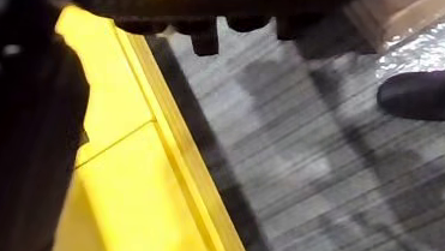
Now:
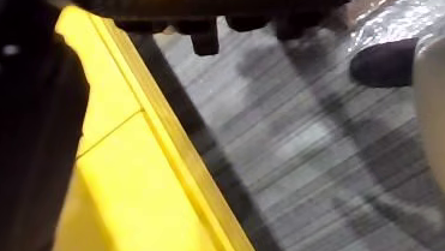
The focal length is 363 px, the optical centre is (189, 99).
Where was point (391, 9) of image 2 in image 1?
[426, 37]
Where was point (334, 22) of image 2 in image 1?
[363, 45]
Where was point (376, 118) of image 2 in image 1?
[401, 151]
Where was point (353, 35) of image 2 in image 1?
[382, 61]
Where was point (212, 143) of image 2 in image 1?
[223, 161]
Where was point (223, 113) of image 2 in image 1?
[237, 130]
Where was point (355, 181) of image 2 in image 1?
[373, 218]
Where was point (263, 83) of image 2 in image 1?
[281, 102]
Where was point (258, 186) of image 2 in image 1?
[267, 212]
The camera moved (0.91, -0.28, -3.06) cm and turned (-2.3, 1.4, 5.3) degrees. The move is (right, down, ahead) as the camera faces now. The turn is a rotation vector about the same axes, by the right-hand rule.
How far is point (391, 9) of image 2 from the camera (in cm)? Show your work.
Same point in image 1: (426, 37)
Lens distortion: small
Without the rotation = (426, 37) rotated by (2.3, -1.4, -5.3) degrees = (408, 2)
Shift in x = 408 − 391 = 17 px
Pixels from centre = 408 − 189 = 219 px
Depth = (focal length × move right − pixels from centre × move ahead) / shift = (363 × 0.91 − 219 × (-3.06)) / 17 = (330.33 − (-670.14)) / 17 = 1000.47 / 17 = 58.9 cm
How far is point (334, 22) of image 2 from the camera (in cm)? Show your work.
Same point in image 1: (363, 45)
Lens distortion: small
Without the rotation = (363, 45) rotated by (2.3, -1.4, -5.3) degrees = (347, 15)
Shift in x = 347 − 334 = 13 px
Pixels from centre = 347 − 189 = 158 px
Depth = (focal length × move right − pixels from centre × move ahead) / shift = (363 × 0.91 − 158 × (-3.06)) / 13 = (330.33 − (-483.48)) / 13 = 813.81 / 13 = 62.6 cm
